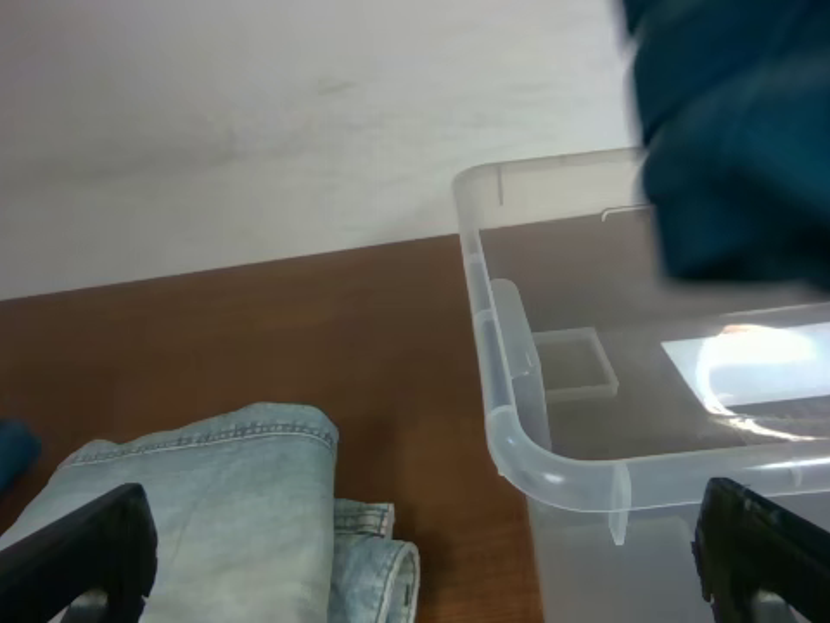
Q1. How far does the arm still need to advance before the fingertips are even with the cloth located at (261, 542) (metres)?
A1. 0.11 metres

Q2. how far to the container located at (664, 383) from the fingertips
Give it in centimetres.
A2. 31 centimetres

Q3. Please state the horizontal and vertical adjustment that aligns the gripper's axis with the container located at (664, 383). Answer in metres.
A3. right by 0.15 metres, down by 0.13 metres

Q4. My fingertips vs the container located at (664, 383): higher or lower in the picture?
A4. lower

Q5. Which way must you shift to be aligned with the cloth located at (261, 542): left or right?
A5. left

